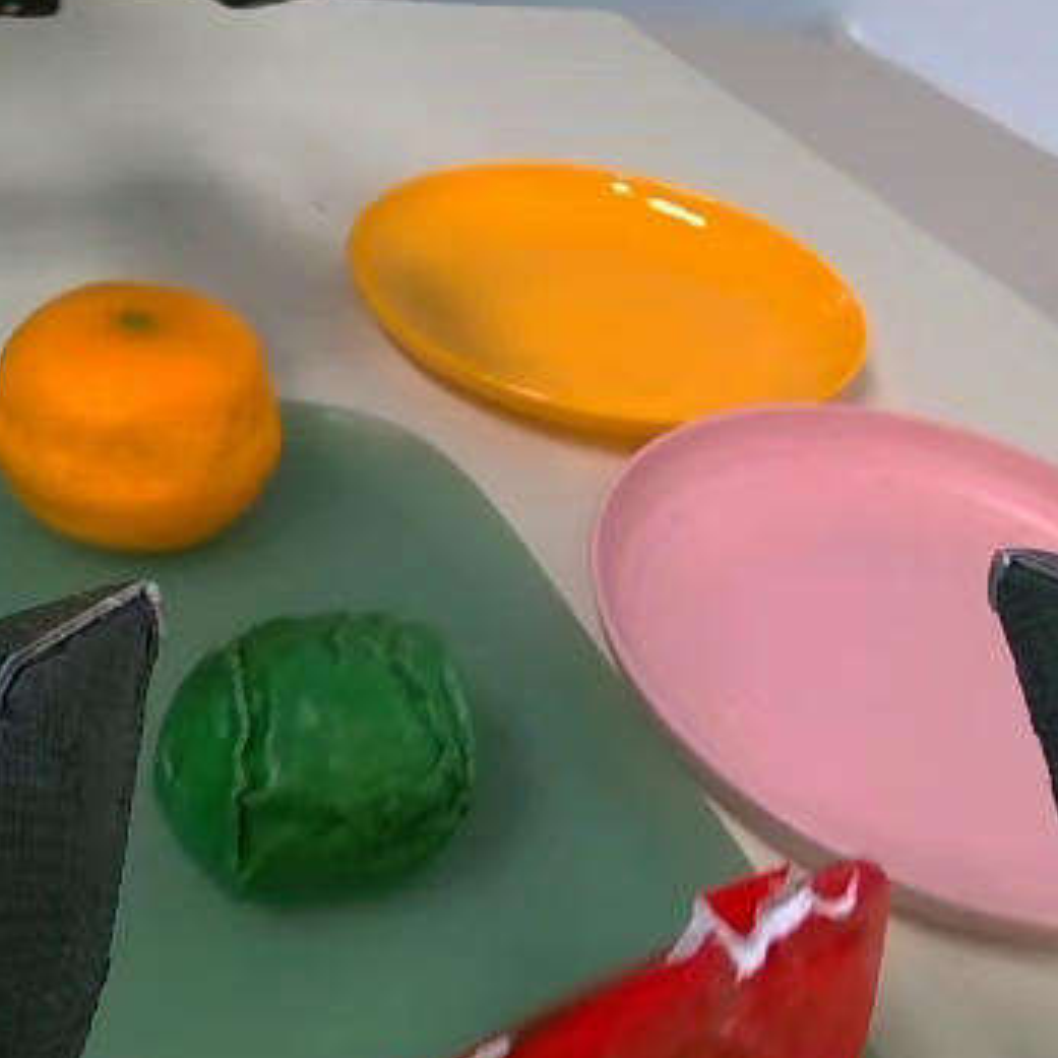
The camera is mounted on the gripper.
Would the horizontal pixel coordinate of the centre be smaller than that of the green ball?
no
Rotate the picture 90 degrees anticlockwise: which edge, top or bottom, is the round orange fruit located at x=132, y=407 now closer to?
bottom
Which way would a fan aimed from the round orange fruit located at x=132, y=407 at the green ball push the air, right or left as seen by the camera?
right
